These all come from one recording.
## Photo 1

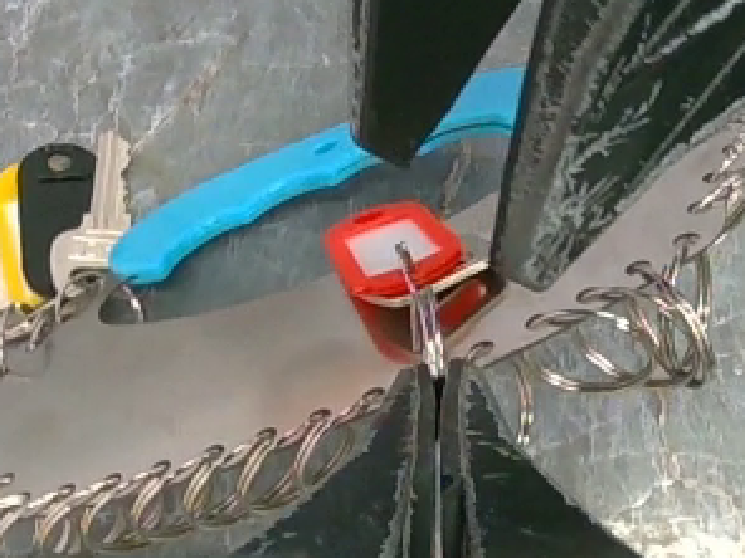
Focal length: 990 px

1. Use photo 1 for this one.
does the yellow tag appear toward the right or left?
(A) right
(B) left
B
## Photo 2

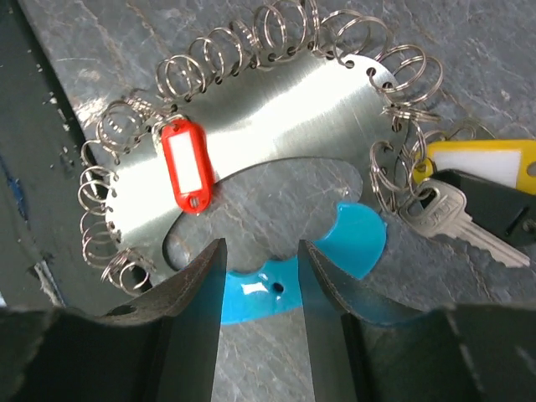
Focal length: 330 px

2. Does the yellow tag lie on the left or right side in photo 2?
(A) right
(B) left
A
